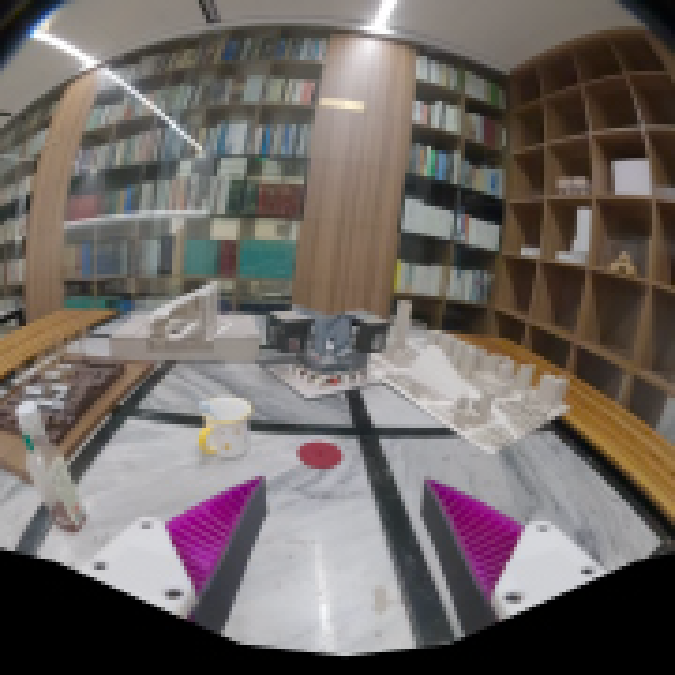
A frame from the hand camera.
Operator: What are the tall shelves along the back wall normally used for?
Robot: They are normally used for storing and displaying books.
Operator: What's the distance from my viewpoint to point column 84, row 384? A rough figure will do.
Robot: Around 0.6m.
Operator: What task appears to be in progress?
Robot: Possibly placing a cup on a coaster
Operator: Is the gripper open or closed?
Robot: The gripper is open.
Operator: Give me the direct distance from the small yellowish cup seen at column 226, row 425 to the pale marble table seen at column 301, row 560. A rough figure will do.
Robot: Around 0.3m.
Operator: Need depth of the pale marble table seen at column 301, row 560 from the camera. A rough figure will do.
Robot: Around 0.4m.
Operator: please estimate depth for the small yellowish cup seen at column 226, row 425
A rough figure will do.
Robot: Around 0.5m.
